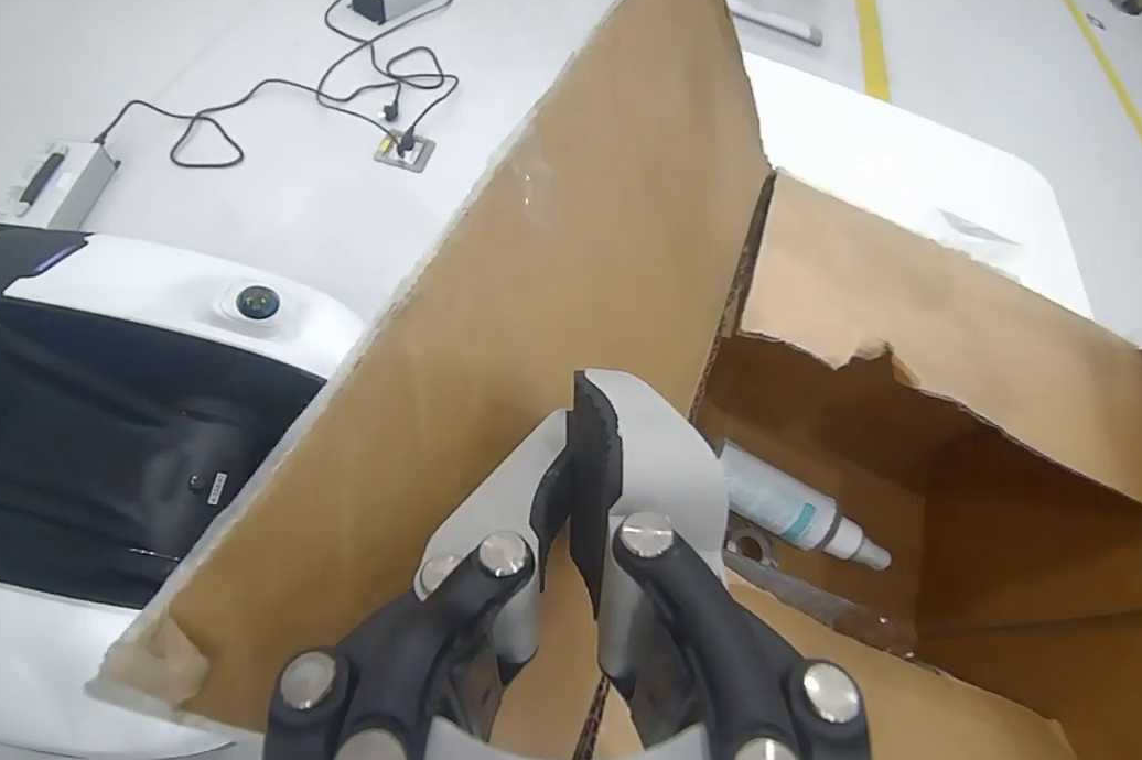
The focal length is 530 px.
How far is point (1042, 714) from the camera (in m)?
0.238
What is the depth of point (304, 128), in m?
1.287
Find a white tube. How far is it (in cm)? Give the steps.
Position in the image: (796, 512)
Endpoints: (785, 541), (814, 489)
Size in pixels = √((814 - 785)² + (541 - 489)²) = 60 px
Actual size ≈ 3.8 cm
Distance from the camera = focal length × actual size / size in pixels = 530 × 3.8 / 60 = 33.6 cm
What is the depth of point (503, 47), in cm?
151.8
